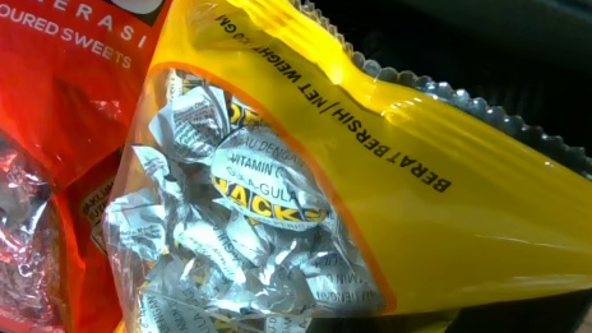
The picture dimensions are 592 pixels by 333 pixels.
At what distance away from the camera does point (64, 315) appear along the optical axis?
0.13 metres

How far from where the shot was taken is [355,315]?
0.08 meters

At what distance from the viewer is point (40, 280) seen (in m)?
0.12

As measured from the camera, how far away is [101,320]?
5.28 inches

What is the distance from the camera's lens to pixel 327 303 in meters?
0.08

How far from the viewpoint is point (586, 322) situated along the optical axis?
0.432 ft

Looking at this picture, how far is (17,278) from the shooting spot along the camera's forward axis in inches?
4.90

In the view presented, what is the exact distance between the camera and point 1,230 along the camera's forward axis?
11.8cm

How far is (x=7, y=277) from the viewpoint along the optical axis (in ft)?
0.41
